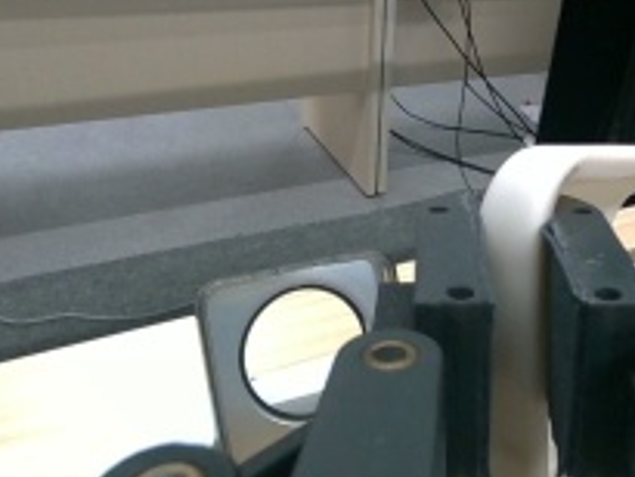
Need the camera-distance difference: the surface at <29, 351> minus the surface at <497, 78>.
-0.38 metres.
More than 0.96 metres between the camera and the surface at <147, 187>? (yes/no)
Yes.
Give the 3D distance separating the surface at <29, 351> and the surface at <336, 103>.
1.04 metres.
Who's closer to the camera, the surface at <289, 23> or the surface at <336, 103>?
The surface at <289, 23>.
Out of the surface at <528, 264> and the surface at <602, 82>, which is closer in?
The surface at <528, 264>.
